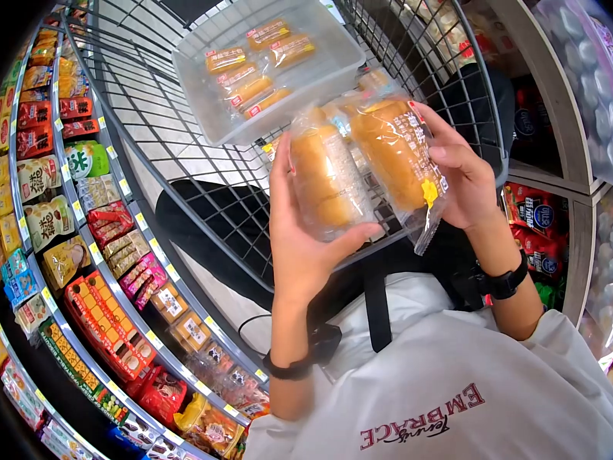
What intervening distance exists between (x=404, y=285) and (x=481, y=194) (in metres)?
0.193

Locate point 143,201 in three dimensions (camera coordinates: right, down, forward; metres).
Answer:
(-0.802, -0.146, 0.954)

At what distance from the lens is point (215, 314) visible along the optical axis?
1143 mm

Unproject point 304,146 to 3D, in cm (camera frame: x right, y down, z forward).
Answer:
(-0.2, -6.8, 18.7)

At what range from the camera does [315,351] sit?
0.279 m

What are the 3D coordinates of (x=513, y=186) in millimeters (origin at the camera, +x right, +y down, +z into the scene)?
(513, -118, 415)

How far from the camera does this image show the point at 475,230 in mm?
209

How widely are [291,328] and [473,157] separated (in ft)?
0.787

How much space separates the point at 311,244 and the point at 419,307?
0.209 meters

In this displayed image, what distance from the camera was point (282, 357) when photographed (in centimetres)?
24.6

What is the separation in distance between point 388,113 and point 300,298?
0.590 feet

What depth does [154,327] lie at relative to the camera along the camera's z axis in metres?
1.813

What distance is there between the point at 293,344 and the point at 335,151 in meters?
0.202

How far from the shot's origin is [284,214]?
20.7 cm

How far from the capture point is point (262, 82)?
40.6 centimetres

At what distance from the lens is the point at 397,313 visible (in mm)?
305

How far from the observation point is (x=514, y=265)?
195 millimetres
